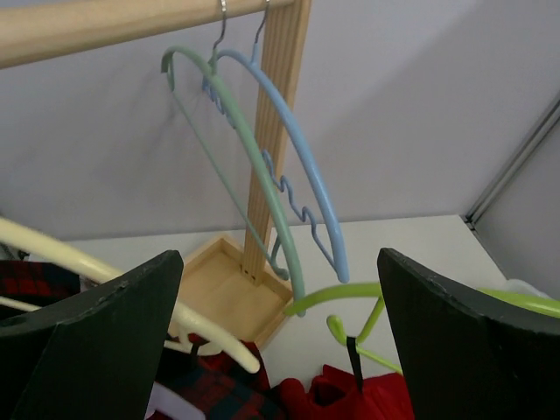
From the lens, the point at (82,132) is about 23.4 in away.
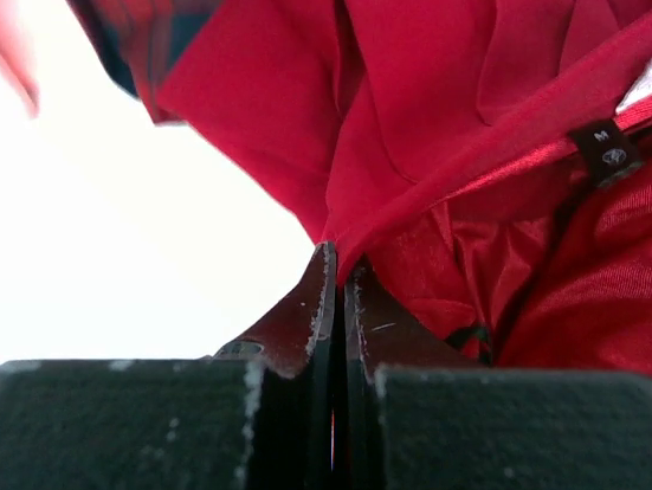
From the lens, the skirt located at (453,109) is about 9.7 in away.
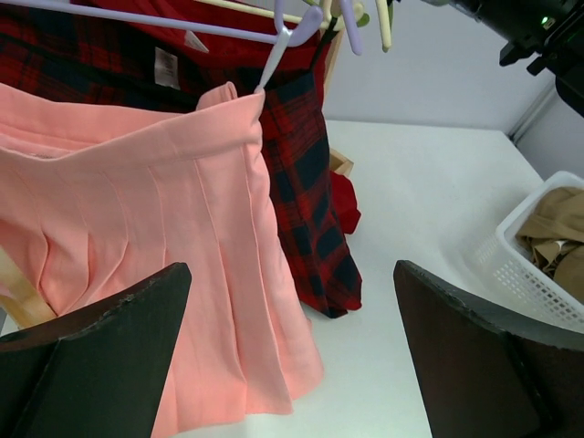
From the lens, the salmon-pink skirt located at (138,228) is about 13.4 in away.
